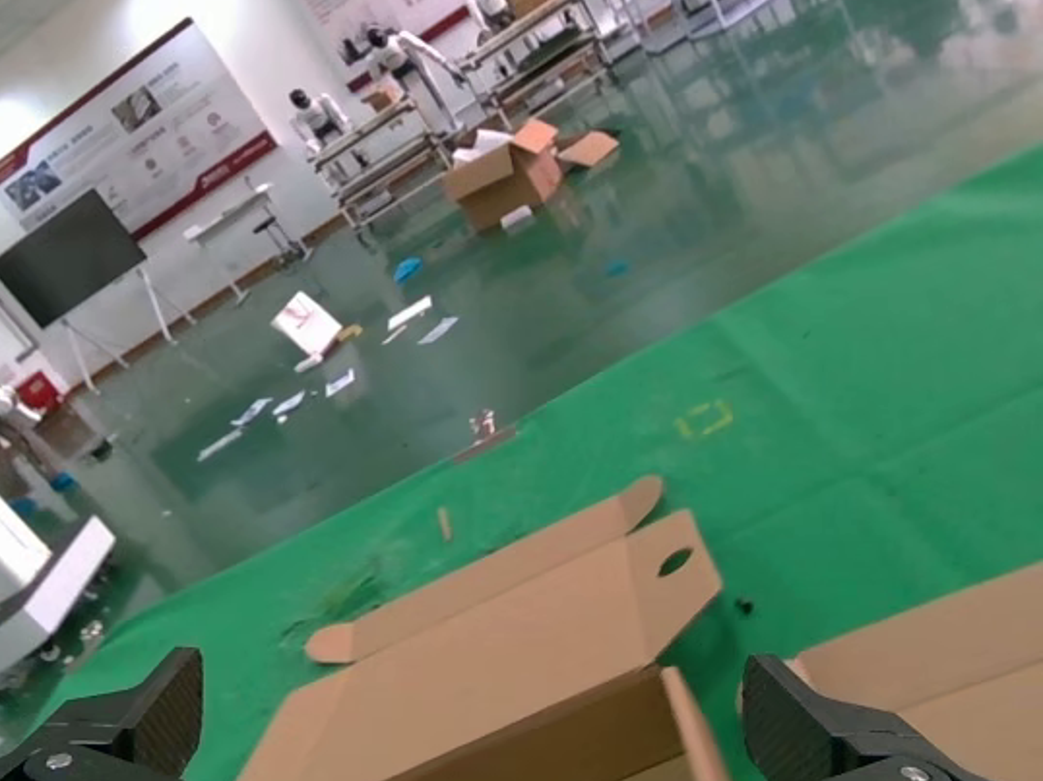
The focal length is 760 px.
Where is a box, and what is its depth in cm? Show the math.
Pixel: (520, 175)
Opposite edges: (462, 208), (554, 150)
Size in the image = √((554 - 462)² + (208 - 150)²) = 109 px
Physical size ≈ 63.4 cm
Distance = focal length × physical size / size in the image = 760 × 63.4 / 109 = 442.1 cm
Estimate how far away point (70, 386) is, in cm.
782.7
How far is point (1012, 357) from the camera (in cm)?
46.3
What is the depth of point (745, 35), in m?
5.385
